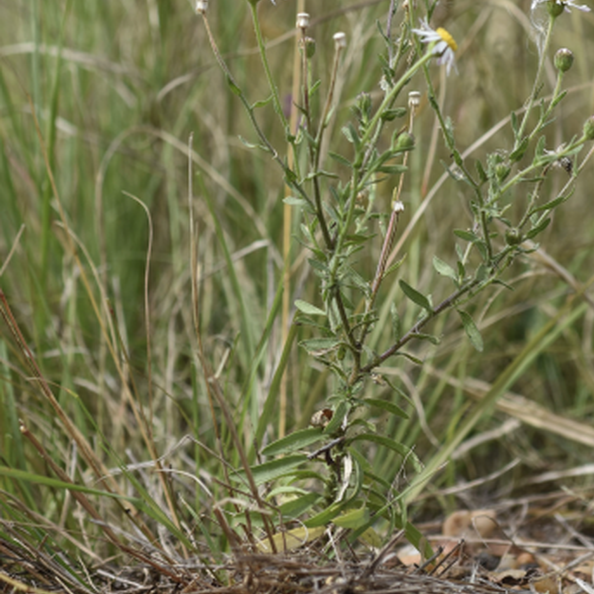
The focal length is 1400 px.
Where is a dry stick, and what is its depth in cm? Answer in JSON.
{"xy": [196, 307], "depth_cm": 60.5}
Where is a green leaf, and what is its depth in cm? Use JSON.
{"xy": [274, 468], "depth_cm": 59.0}
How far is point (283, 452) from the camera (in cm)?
59.5
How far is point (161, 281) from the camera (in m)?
0.880
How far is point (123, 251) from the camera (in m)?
0.893
